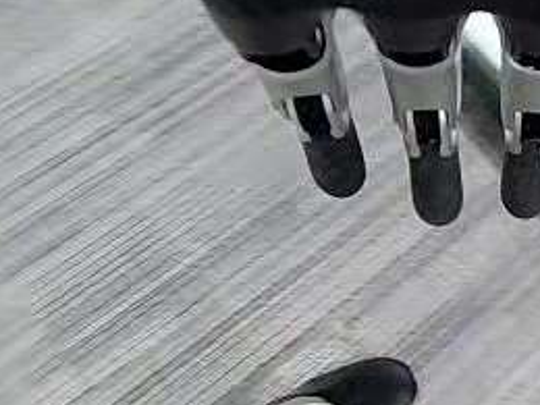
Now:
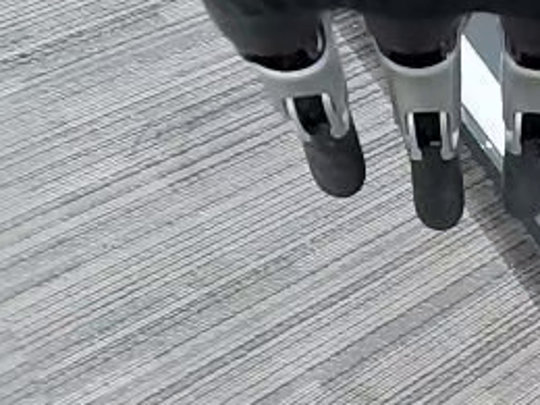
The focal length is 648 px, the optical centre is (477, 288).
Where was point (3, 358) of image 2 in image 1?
[22, 336]
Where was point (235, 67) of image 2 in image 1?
[199, 6]
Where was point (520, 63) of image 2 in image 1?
on the gripper
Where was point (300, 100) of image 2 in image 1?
on the gripper
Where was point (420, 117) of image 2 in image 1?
on the gripper
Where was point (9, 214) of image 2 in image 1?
out of view
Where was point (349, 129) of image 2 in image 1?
on the gripper
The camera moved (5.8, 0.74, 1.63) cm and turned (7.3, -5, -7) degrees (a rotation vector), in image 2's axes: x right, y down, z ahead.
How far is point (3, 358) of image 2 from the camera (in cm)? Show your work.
Same point in image 1: (22, 336)
Lens distortion: small
Corrected for the turn = (22, 336) rotated by (-7.3, 5, 7) degrees = (90, 365)
Shift in x = 90 - 3 = 87 px
Pixels from centre = 90 - 477 = -387 px
Depth = (focal length × move right - pixels from centre × move ahead) / shift = (648 × 5.8 - (-387) × 1.63) / 87 = (3758.4 - (-630.81)) / 87 = 4389.21 / 87 = 50.5 cm
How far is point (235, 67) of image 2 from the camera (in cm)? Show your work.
Same point in image 1: (199, 6)
Lens distortion: small
Corrected for the turn = (199, 6) rotated by (-7.3, 5, 7) degrees = (303, 81)
Shift in x = 303 - 235 = 68 px
Pixels from centre = 303 - 477 = -174 px
Depth = (focal length × move right - pixels from centre × move ahead) / shift = (648 × 5.8 - (-174) × 1.63) / 68 = (3758.4 - (-283.62)) / 68 = 4042.02 / 68 = 59.4 cm
